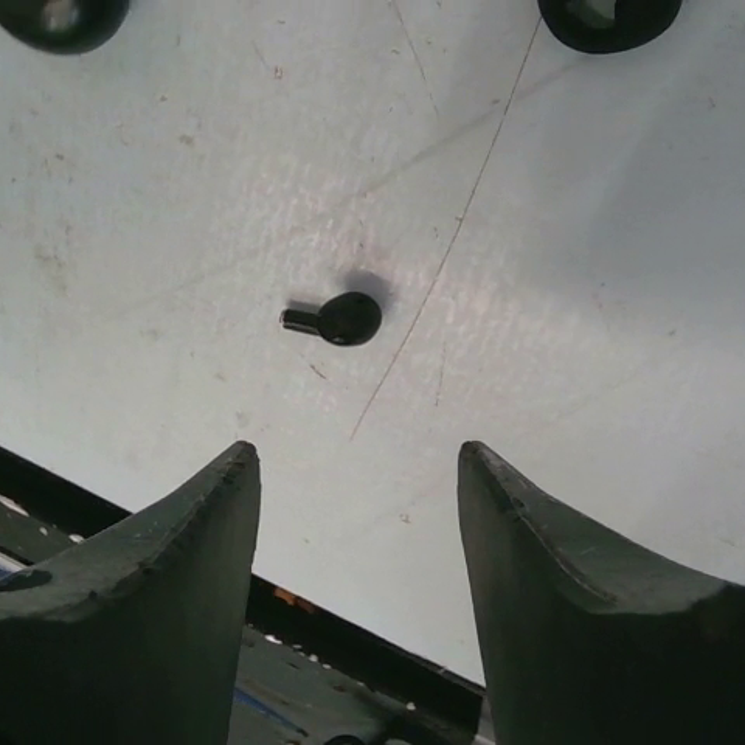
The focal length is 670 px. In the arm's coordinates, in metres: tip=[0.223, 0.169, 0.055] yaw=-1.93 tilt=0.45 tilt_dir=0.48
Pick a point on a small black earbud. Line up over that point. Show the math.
Small black earbud: pixel (346, 318)
Where the gripper would land: (418, 340)
Offset right in the picture: about -0.017 m
Offset up in the picture: about 0.011 m
Picture right, in the arm's axes = (cos(yaw), sin(yaw)) = (cos(-1.93), sin(-1.93)) = (-0.352, -0.936)
Picture up, in the arm's axes = (-sin(yaw), cos(yaw)) = (0.936, -0.352)
Move = offset right * picture right + offset up * picture up = -0.017 * (-0.352, -0.936) + 0.011 * (0.936, -0.352) = (0.016, 0.012) m
New position = tip + move = (0.223, 0.169) + (0.016, 0.012) = (0.239, 0.181) m
Length of the move = sqrt(0.016^2 + 0.012^2) = 0.02000 m
Lined up before moving (within 0.02 m)? 0.02000 >= 0.02, so no
